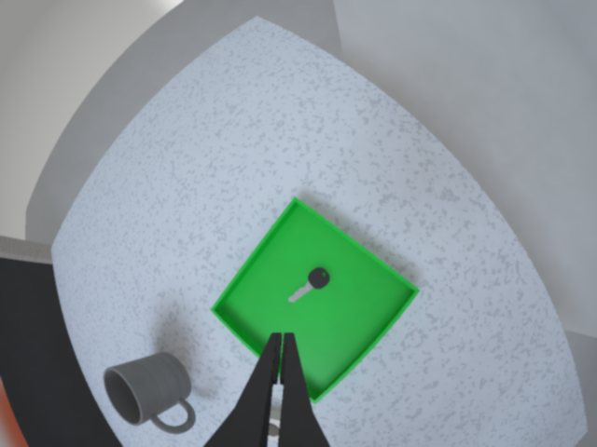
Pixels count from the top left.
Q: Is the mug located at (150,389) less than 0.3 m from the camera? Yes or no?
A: yes
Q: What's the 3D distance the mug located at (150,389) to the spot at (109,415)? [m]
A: roughly 0.320 m
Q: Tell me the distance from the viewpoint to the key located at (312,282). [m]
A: roughly 0.217 m
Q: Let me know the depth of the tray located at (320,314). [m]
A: roughly 0.212 m
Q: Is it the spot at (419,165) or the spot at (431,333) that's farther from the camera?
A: the spot at (419,165)
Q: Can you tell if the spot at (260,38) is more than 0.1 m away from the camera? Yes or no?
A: yes
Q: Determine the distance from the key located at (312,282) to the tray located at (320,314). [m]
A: roughly 0.031 m
